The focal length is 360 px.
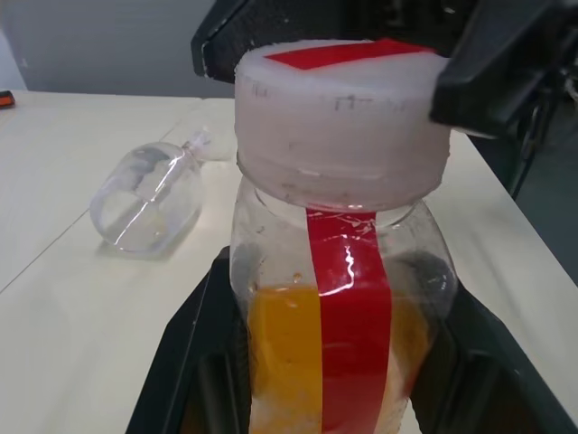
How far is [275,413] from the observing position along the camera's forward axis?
69 mm

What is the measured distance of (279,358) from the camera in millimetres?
61

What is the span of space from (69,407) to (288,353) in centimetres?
16.8

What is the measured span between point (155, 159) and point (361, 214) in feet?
0.840

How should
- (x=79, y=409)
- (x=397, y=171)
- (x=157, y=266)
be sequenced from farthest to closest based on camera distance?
(x=157, y=266)
(x=79, y=409)
(x=397, y=171)

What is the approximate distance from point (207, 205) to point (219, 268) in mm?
256

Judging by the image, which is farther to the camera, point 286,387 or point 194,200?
point 194,200

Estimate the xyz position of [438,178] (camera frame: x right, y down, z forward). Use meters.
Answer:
(0.026, -0.007, 0.062)

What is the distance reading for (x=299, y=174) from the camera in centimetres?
5.7

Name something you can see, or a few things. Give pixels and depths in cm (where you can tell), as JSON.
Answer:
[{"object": "orange drink", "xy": [279, 353], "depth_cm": 6.1}, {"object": "wine glass", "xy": [148, 203]}]

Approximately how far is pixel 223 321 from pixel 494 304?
22.7cm

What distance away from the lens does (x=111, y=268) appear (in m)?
0.253

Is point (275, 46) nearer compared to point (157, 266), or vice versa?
point (275, 46)

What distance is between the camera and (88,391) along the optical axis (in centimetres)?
17.6

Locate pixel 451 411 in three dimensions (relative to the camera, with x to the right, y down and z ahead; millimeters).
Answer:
(28, 34, 62)

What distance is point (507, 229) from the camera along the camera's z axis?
30.2 centimetres

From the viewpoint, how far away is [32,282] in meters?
0.241

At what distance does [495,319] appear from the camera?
2.56 inches
